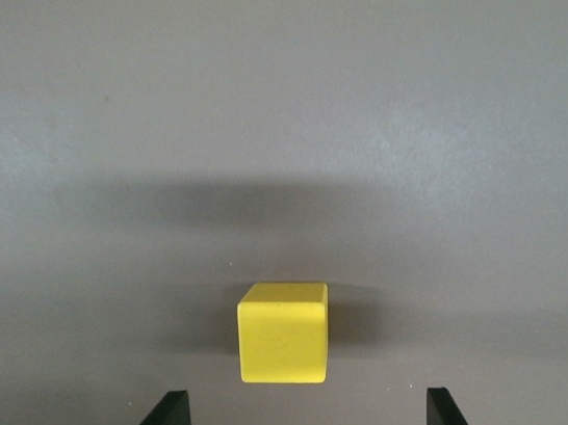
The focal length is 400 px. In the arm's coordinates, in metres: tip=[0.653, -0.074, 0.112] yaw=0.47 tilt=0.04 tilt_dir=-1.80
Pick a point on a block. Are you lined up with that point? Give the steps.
Block: at (283, 333)
Where the gripper would land: (319, 333)
Offset right in the image: about -0.022 m
Offset up in the image: about 0.001 m
Image right, in the arm's axes = (cos(yaw), sin(yaw)) = (cos(0.47), sin(0.47)) = (0.892, 0.453)
Image up, in the arm's axes = (-sin(yaw), cos(yaw)) = (-0.453, 0.892)
Move = offset right * image right + offset up * image up = -0.022 * (0.892, 0.453) + 0.001 * (-0.453, 0.892) = (-0.020, -0.009) m
Goal = tip + move = (0.653, -0.074) + (-0.020, -0.009) = (0.633, -0.083) m
Distance to move = sqrt((-0.020)^2 + (-0.009)^2) = 0.022 m
Lined up (within 0.02 m)? 0.022 >= 0.02, so no
